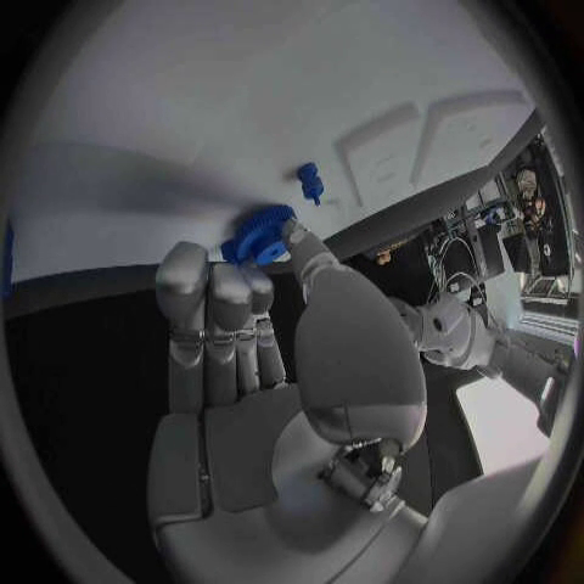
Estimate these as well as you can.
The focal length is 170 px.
Locate the small blue peg and estimate the distance from the camera (centimetres). Not visible? Then just say "can't see it". -> (312,181), 9.0 centimetres
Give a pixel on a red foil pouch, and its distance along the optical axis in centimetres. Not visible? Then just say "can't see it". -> can't see it
